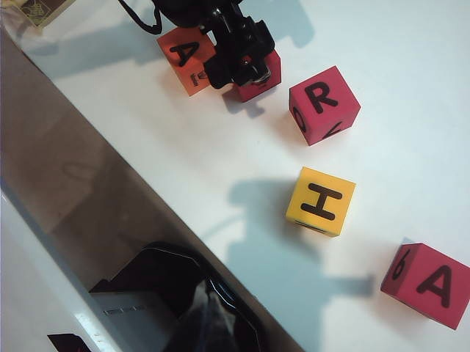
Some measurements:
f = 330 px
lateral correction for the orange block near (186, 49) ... left
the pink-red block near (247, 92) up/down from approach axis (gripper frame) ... down by 3.3 centimetres
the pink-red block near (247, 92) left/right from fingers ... right by 1.1 centimetres
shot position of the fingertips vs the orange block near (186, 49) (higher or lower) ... lower
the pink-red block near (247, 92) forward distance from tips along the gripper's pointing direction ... 30.2 centimetres
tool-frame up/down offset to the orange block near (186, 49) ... up by 0.7 centimetres
